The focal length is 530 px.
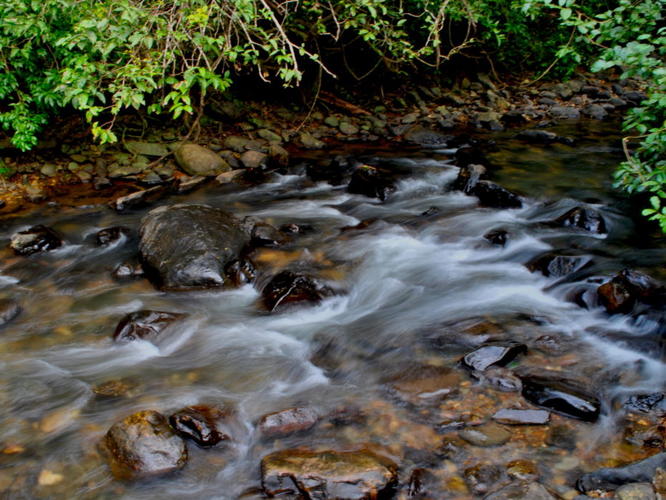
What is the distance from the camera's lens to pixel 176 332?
15.7ft

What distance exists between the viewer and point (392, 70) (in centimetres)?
1130

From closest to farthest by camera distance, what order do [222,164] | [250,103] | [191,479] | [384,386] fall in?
[191,479]
[384,386]
[222,164]
[250,103]

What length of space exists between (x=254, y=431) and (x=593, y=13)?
42.7ft

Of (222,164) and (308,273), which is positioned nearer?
(308,273)

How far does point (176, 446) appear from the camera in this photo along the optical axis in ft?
10.7

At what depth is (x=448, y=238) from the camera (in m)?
6.55

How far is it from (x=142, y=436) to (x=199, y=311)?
1965mm

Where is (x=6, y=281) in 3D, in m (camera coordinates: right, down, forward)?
(-3.64, 0.35, 5.85)

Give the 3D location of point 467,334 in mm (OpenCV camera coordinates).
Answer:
(1148, 720, 4481)

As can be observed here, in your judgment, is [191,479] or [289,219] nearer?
[191,479]

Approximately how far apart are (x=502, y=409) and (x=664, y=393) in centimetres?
112

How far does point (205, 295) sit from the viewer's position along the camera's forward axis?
17.6ft

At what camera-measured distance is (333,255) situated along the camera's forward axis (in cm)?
616

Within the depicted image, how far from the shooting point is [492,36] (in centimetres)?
1219

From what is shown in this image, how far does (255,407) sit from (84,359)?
5.50 ft

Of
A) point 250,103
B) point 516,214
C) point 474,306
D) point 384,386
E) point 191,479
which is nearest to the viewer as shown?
point 191,479

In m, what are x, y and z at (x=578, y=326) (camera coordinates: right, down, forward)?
(2.10, 0.65, 4.50)

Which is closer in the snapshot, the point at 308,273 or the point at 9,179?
the point at 308,273

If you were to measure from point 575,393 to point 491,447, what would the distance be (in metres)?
0.78

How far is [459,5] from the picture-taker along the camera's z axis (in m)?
9.17

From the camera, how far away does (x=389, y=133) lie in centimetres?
1085

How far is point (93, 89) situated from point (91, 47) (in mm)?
1329
